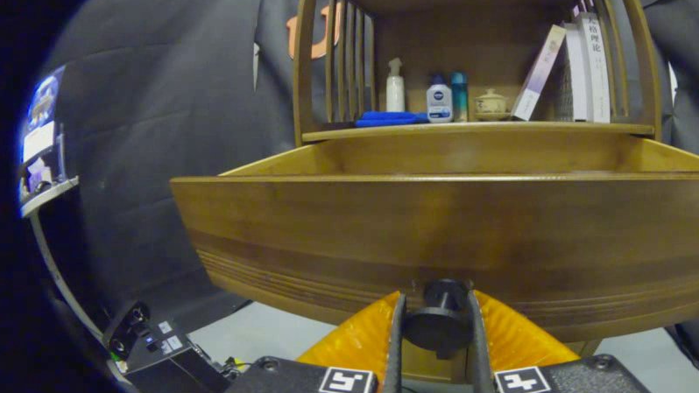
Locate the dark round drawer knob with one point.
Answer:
(441, 313)

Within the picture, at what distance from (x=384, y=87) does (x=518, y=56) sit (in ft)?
1.158

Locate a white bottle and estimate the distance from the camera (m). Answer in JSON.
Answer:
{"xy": [395, 86], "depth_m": 0.628}

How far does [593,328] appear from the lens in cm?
11.0

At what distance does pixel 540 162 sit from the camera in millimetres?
305

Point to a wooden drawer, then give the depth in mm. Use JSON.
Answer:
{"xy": [477, 242], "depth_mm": 124}

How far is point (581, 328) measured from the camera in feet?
0.374

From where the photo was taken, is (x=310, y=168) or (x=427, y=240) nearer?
(x=427, y=240)

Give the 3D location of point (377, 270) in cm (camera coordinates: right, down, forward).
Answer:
(1.4, 4.8, 15.5)

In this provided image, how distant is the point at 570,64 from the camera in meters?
0.342

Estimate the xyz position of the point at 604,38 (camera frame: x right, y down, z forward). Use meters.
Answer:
(0.420, -0.334, 0.262)

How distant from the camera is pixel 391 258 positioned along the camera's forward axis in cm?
14.8

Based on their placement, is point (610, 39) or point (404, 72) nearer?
point (610, 39)

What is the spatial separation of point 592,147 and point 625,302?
27.5 centimetres

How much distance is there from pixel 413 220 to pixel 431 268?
0.033 metres

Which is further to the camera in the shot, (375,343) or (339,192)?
(339,192)

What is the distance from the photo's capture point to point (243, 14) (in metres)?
0.964

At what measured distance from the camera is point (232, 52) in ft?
3.211

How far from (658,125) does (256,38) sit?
144.1cm

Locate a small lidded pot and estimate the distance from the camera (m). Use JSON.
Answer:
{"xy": [490, 104], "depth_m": 0.509}

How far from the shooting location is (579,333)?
0.378 ft
